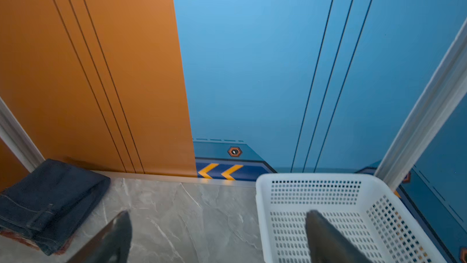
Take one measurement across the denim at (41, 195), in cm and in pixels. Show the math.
Actual size ≈ 21.0 cm
Opposite edges: (22, 179), (77, 227)
Size in pixels = sqrt((77 - 22)^2 + (227 - 179)^2) = 73 px
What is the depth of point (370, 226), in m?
0.53
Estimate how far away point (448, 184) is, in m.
0.43
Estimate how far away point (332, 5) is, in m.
0.39
